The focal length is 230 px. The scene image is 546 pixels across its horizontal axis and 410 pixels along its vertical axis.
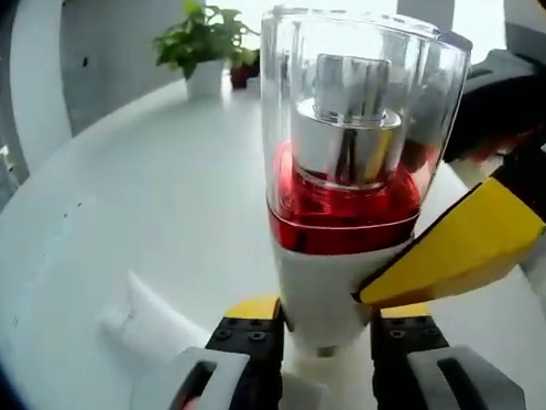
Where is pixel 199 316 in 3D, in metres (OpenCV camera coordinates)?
(-0.059, 0.084, 0.158)

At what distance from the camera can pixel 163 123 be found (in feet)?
1.749

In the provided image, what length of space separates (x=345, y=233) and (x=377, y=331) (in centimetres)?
5.2

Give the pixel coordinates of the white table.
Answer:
(109,201)

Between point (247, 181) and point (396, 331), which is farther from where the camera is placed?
point (247, 181)

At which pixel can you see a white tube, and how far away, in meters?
(153, 322), 0.152 meters

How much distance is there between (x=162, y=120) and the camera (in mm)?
561

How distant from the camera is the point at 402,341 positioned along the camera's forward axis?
63 millimetres

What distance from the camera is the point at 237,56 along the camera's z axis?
68.2 centimetres

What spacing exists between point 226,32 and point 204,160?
0.542 m

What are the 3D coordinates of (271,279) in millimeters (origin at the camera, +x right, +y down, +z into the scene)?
(-3, 60, 182)

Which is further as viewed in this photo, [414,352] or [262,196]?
[262,196]

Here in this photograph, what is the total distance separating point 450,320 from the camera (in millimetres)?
126

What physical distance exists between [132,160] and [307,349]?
43.2cm

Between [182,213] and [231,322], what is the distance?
0.630 ft

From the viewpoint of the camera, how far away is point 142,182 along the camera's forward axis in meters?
0.316

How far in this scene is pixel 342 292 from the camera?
6.6 centimetres

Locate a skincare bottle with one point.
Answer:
[346, 201]

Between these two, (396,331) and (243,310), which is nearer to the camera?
(396,331)

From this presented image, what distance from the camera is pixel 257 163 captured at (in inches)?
12.91
